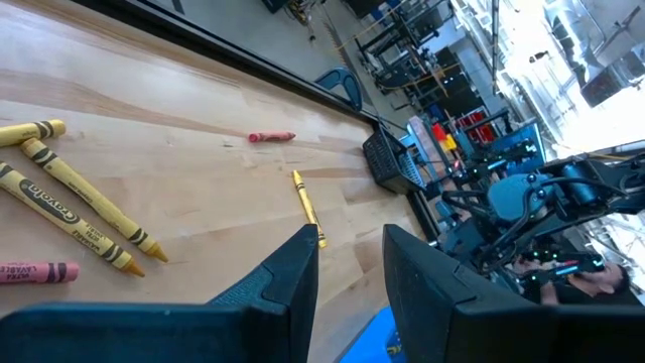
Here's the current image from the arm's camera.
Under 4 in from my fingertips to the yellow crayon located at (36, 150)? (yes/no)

No.

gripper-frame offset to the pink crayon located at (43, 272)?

Left 5.3 in, down 1.2 in and forward 0.9 in.

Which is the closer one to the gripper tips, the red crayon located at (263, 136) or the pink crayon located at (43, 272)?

The pink crayon.

